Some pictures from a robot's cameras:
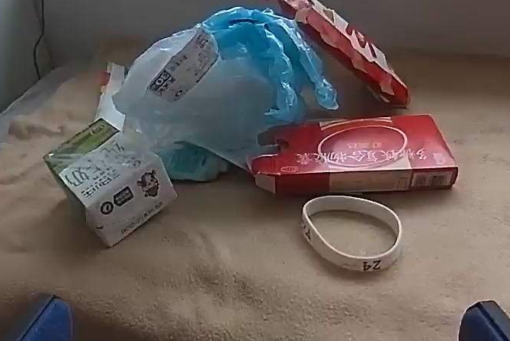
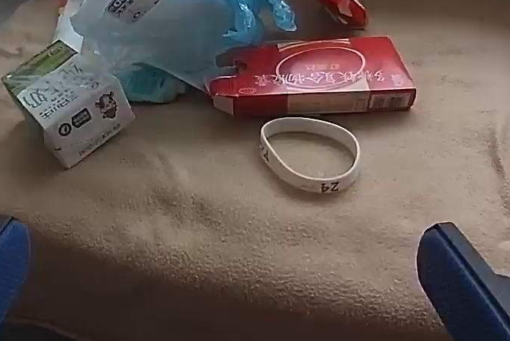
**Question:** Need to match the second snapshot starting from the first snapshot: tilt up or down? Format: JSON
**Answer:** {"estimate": "down"}

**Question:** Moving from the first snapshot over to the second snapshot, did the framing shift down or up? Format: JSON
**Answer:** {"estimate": "down"}

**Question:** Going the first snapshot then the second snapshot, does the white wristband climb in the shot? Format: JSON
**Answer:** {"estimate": "yes"}

